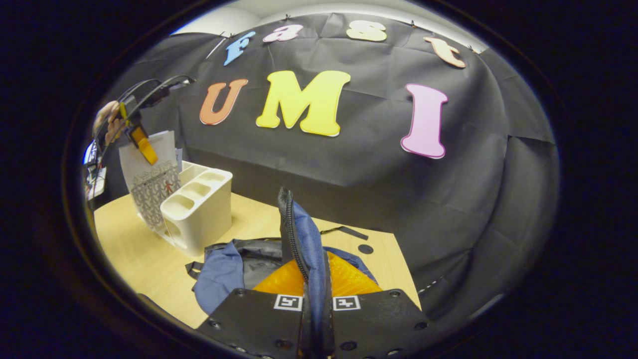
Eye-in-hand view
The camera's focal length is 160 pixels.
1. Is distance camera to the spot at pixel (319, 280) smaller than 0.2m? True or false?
true
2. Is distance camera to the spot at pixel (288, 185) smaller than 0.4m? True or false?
false
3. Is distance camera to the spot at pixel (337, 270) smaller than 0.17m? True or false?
true
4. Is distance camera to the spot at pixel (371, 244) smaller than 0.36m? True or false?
false
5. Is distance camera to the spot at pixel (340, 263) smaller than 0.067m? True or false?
false
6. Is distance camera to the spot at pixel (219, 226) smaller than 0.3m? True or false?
false
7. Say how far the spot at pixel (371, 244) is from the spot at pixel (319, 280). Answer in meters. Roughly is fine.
0.50m
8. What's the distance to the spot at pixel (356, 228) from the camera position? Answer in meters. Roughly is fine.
0.61m
